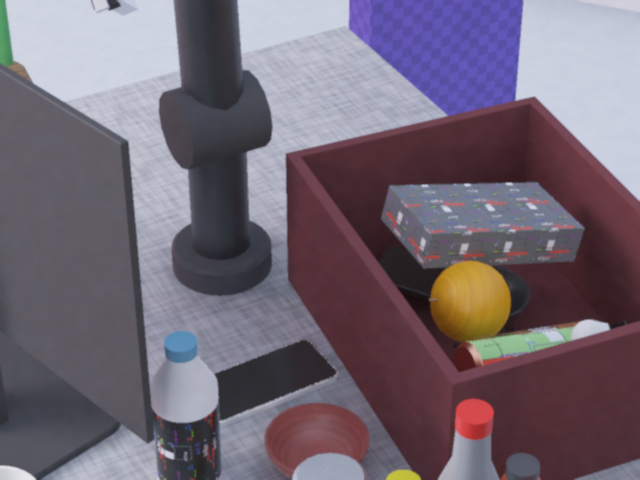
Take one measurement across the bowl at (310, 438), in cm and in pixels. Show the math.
Actual span ≈ 10.0 cm
Opposite edges: (266, 448), (366, 426)
Apparent span = √((366 - 266)² + (448 - 426)²) = 102 px
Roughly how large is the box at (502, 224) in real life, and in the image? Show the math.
Actual span ≈ 19.5 cm
Opposite edges: (388, 227), (578, 223)
Apparent span = √((578 - 388)² + (227 - 223)²) = 190 px
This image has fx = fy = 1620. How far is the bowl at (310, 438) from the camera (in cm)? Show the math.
Depth = focal length · actual span / apparent span = 1620 · 10.0 / 102 = 158.8 cm
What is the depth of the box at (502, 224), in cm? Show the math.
Depth = focal length · actual span / apparent span = 1620 · 19.5 / 190 = 166.3 cm
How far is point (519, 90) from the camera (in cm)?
392.9
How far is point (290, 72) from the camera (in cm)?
219.2
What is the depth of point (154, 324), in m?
1.763
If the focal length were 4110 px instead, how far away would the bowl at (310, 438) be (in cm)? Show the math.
Depth = focal length · actual span / apparent span = 4110 · 10.0 / 102 = 402.9 cm
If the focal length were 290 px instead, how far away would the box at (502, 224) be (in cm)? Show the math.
Depth = focal length · actual span / apparent span = 290 · 19.5 / 190 = 29.8 cm
